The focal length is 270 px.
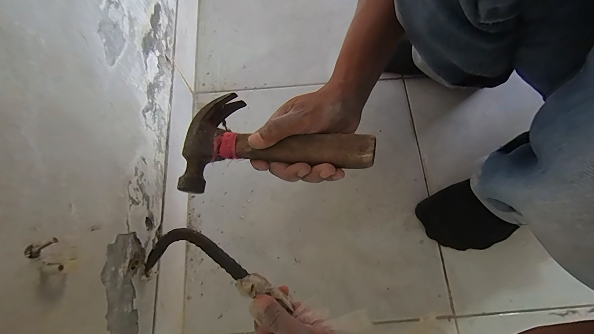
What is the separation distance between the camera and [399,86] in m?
0.500

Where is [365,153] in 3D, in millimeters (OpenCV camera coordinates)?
(63, -12, 245)

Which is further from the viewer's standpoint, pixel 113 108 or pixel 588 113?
pixel 113 108

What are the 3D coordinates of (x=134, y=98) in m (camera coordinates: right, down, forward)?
(-0.188, -0.080, 0.308)

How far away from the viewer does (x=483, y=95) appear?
0.480m

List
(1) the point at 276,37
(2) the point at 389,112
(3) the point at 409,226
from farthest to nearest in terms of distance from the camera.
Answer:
1. (1) the point at 276,37
2. (2) the point at 389,112
3. (3) the point at 409,226

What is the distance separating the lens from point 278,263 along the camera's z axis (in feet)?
1.362

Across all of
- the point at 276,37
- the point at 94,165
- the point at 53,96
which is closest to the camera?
the point at 53,96

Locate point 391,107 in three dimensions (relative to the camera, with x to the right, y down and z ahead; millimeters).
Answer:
(172, -108, 487)

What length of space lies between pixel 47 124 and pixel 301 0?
1.697 ft

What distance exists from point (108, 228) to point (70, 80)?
0.132 m

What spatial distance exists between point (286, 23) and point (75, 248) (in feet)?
1.677

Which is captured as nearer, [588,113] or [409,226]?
[588,113]

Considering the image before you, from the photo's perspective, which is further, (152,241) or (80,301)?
(152,241)

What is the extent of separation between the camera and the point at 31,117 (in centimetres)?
18.2

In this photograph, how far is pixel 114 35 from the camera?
0.279 meters

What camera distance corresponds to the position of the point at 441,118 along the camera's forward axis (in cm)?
48.3

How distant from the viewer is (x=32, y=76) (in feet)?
0.610

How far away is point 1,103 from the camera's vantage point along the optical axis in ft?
0.537

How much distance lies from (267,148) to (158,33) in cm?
25.4

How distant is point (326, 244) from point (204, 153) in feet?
0.771

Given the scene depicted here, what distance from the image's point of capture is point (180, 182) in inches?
11.80

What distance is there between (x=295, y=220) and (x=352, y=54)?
262 millimetres
